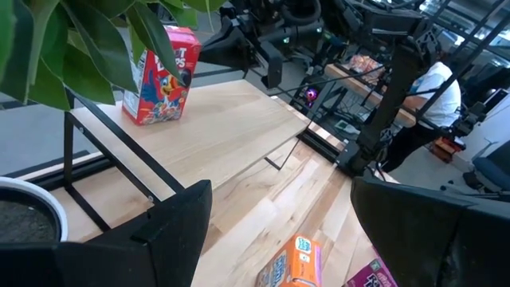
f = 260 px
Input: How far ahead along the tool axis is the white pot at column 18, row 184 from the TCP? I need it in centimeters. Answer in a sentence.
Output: Projected onto the approach axis, the distance from the fingertips to the white pot at column 18, row 184 comes to 11.2 centimeters.
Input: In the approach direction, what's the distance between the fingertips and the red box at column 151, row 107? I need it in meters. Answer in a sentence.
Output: Measured along the approach axis, the fingertips are short of the red box at column 151, row 107 by 0.246 meters.
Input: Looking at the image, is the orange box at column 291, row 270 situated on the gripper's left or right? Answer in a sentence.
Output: Aligning the TCP with the orange box at column 291, row 270 requires a shift to the right.
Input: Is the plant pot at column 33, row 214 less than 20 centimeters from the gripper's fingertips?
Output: no
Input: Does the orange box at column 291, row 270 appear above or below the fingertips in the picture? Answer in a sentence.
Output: The orange box at column 291, row 270 appears below the fingertips in the picture.
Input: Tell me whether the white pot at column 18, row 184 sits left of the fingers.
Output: yes
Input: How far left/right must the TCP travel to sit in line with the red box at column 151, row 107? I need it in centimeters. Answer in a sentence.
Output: The side offset from the fingertips to the red box at column 151, row 107 works out to 15.2 centimeters left.
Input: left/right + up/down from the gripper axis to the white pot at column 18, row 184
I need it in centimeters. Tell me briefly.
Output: You'd move 23.1 centimeters left and 5.9 centimeters down.
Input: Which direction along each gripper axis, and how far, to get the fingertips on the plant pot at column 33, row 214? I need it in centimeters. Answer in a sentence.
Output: It's 21.9 centimeters left, 8.5 centimeters down and 10.5 centimeters forward in the gripper's frame.
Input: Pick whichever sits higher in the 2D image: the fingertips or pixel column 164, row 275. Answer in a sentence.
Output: In the 2D image, the fingertips appear higher than pixel column 164, row 275.
